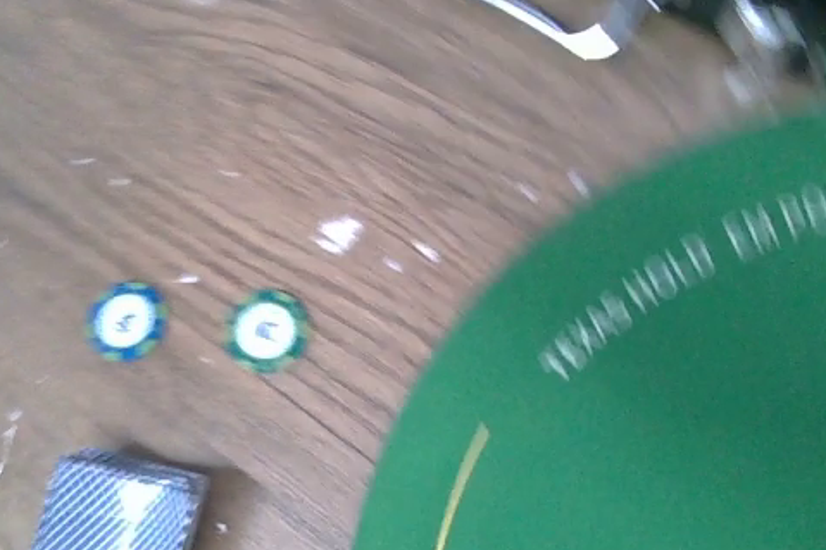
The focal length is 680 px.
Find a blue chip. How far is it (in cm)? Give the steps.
Pixel: (128, 314)
Opposite edges: (127, 281), (127, 359)
Apparent span = 359 − 281 = 78 px
Physical span ≈ 3.9 cm
Distance = focal length × physical span / apparent span = 680 × 3.9 / 78 = 34.0 cm
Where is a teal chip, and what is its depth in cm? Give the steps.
Pixel: (266, 338)
Opposite edges: (267, 290), (267, 371)
Apparent span = 371 − 290 = 81 px
Physical span ≈ 3.9 cm
Distance = focal length × physical span / apparent span = 680 × 3.9 / 81 = 32.7 cm
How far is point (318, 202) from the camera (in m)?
0.324
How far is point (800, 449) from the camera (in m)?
0.266
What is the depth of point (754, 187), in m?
0.289
